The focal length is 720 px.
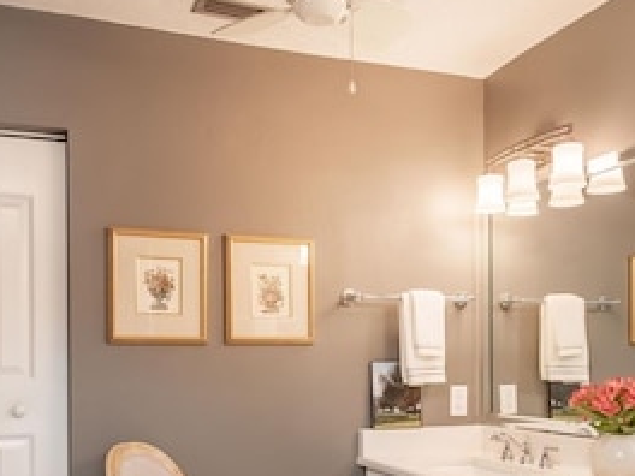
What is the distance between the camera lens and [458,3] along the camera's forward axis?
2.59m

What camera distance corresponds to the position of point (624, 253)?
2.44 metres

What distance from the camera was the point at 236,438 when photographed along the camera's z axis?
2586 millimetres

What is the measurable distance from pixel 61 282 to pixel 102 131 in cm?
55

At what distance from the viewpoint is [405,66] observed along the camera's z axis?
3087mm

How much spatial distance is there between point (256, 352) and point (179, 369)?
301mm

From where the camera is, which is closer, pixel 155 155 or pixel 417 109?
pixel 155 155

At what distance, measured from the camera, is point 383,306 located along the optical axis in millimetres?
2914

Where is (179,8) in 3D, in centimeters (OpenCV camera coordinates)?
(-48, -77, 256)

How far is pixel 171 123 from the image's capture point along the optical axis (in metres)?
2.66

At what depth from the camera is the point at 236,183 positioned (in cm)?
273

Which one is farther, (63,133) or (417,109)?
(417,109)

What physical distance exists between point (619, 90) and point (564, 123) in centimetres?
26

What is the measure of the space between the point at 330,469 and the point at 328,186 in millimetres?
1111

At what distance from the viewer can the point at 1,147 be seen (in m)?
2.49

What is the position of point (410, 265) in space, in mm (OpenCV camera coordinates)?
(373, 126, 2988)

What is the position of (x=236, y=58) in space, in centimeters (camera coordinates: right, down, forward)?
(-31, -66, 280)

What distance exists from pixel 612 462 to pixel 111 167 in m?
1.88

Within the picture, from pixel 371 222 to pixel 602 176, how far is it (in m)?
0.86

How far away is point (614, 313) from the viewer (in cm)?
244
